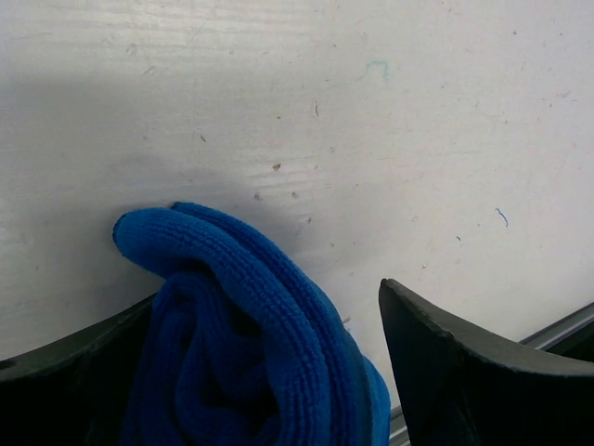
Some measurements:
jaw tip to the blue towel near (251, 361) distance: 1.8 inches
